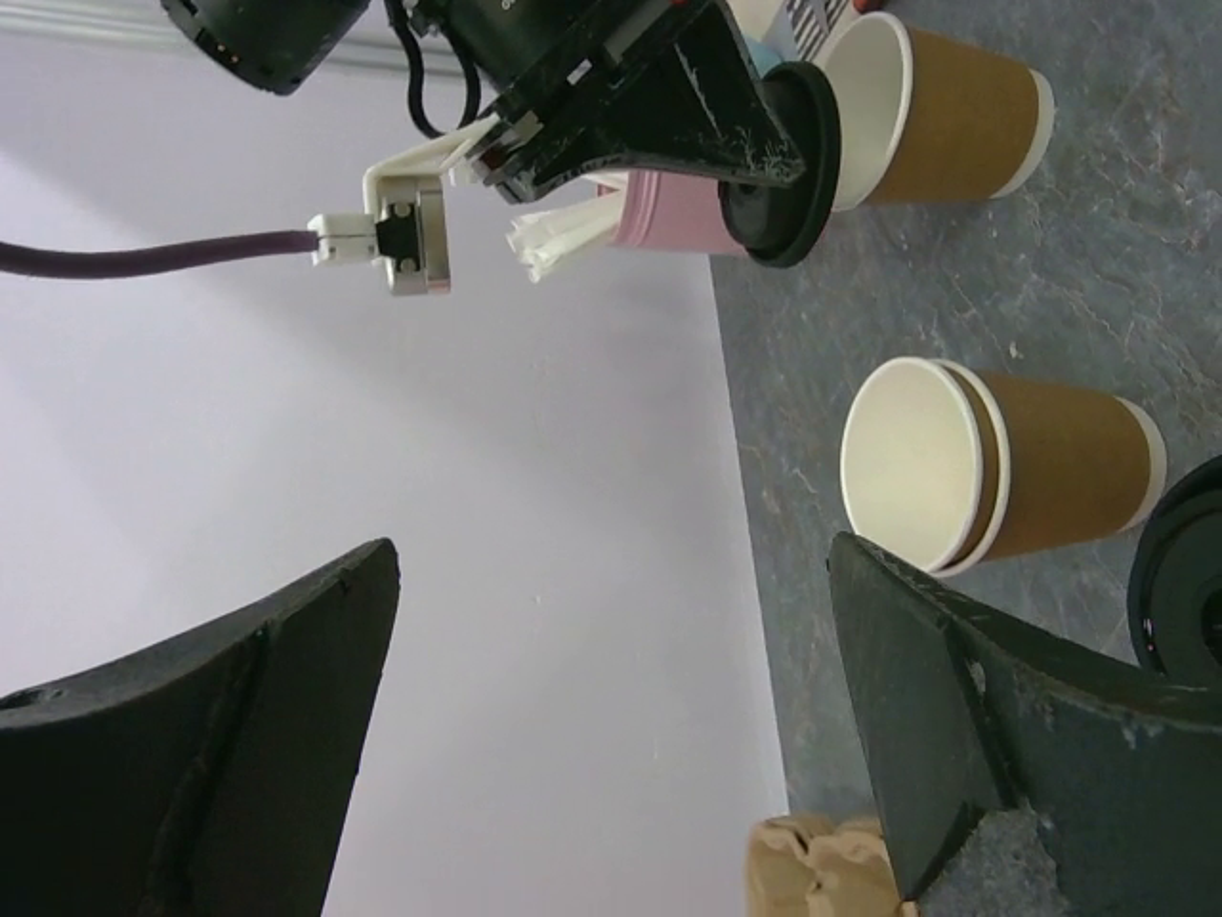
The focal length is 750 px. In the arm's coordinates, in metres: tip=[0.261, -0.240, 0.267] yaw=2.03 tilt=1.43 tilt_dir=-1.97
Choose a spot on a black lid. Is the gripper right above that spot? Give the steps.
Black lid: at (1188, 583)
Spot straight below the gripper: (1205, 529)
Gap right in the image ≈ -0.004 m
Gap up in the image ≈ -0.014 m
Image right, in the arm's axes = (cos(yaw), sin(yaw)) = (cos(2.03), sin(2.03)) = (-0.443, 0.896)
Image up, in the arm's axes = (-sin(yaw), cos(yaw)) = (-0.896, -0.443)
Move = gap right * image right + gap up * image up = -0.004 * (-0.443, 0.896) + (-0.014) * (-0.896, -0.443) = (0.014, 0.003) m
Goal = tip + move = (0.261, -0.240) + (0.014, 0.003) = (0.275, -0.237) m
Distance to move = sqrt(0.014^2 + 0.003^2) = 0.014 m
Lined up (within 0.02 m)? 0.014 < 0.02, so yes
